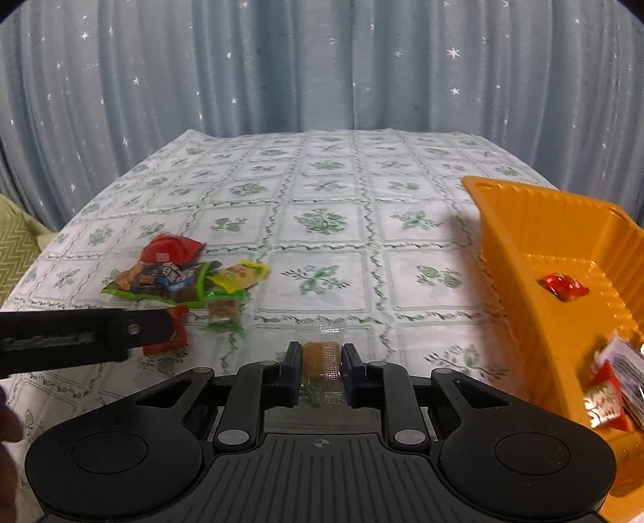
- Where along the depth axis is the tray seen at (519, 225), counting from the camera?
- 23 centimetres
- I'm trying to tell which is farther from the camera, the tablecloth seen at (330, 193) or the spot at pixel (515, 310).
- the tablecloth seen at (330, 193)
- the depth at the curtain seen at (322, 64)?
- 55 centimetres
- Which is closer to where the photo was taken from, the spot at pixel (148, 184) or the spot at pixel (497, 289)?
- the spot at pixel (497, 289)
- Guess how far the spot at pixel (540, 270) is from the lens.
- 23 centimetres
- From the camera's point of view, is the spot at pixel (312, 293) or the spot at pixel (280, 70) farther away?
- the spot at pixel (280, 70)
